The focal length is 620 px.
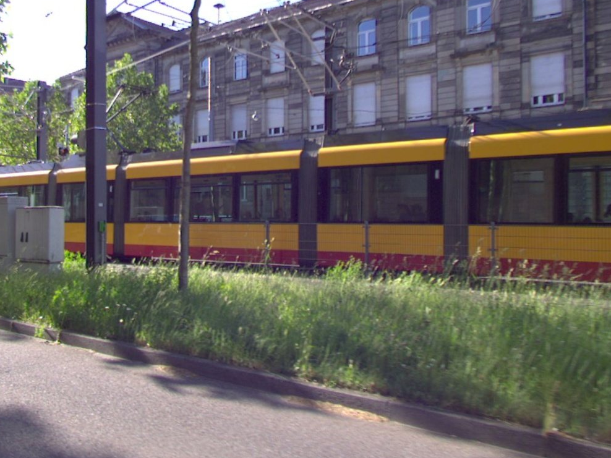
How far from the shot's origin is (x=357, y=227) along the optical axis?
14.2 metres

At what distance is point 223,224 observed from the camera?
16.1 metres

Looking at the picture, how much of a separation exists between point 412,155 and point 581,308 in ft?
24.9

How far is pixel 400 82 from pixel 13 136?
30.0 meters

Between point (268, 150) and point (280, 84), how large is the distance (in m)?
29.4

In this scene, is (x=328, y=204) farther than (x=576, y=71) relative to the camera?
No

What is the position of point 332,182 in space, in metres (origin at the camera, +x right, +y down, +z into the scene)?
(0.59, -1.06, 14.61)

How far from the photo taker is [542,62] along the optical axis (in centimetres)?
3513

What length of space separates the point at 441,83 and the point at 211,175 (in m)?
24.6

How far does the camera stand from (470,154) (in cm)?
1291

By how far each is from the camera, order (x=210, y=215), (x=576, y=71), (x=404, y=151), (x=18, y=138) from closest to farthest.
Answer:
(x=404, y=151), (x=210, y=215), (x=576, y=71), (x=18, y=138)

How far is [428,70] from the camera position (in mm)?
38450

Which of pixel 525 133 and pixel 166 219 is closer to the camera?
pixel 525 133

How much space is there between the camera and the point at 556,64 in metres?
34.8

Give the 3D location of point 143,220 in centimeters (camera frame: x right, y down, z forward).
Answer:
(-474, -24, 1755)

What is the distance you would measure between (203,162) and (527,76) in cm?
2462

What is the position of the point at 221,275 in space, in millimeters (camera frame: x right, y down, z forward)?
(-1160, 618, 8387)

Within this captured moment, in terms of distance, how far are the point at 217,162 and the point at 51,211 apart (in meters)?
5.63

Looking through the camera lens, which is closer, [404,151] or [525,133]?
[525,133]

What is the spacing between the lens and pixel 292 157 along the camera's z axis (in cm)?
1507

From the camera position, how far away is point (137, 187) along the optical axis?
17871 mm

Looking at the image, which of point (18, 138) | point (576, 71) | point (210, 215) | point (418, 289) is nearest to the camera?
point (418, 289)

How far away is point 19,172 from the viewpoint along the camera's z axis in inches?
820
